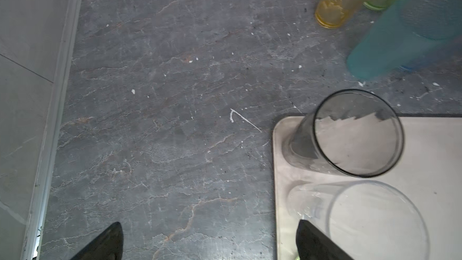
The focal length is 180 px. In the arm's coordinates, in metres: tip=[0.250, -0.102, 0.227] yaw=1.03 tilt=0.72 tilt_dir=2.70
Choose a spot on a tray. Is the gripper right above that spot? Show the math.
Tray: at (419, 178)
Where the gripper would land: (218, 198)
Error right in the picture ≈ 0.324 m
Error up in the picture ≈ 0.029 m
Picture right, in the arm's axes = (cos(yaw), sin(yaw)) = (cos(1.03), sin(1.03)) = (0.515, 0.857)
Picture up, in the arm's axes = (-sin(yaw), cos(yaw)) = (-0.857, 0.515)
Move = error right × picture right + error up × picture up = 0.324 × (0.515, 0.857) + 0.029 × (-0.857, 0.515) = (0.142, 0.293) m
New position = tip + move = (0.250, -0.102) + (0.142, 0.293) = (0.392, 0.191) m
Distance to move = √(0.142² + 0.293²) = 0.326 m
Lined up (within 0.02 m)? 0.326 ≥ 0.02, so no
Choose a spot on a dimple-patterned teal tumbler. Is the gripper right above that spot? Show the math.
Dimple-patterned teal tumbler: at (412, 15)
Where the gripper would land: (218, 198)
Error right in the picture ≈ 0.252 m
Error up in the picture ≈ 0.216 m
Picture right, in the arm's axes = (cos(yaw), sin(yaw)) = (cos(1.03), sin(1.03)) = (0.515, 0.857)
Picture up, in the arm's axes = (-sin(yaw), cos(yaw)) = (-0.857, 0.515)
Move = error right × picture right + error up × picture up = 0.252 × (0.515, 0.857) + 0.216 × (-0.857, 0.515) = (-0.055, 0.327) m
New position = tip + move = (0.250, -0.102) + (-0.055, 0.327) = (0.195, 0.225) m
Distance to move = √((-0.055)² + 0.327²) = 0.332 m
Lined up (within 0.02 m)? 0.332 ≥ 0.02, so no
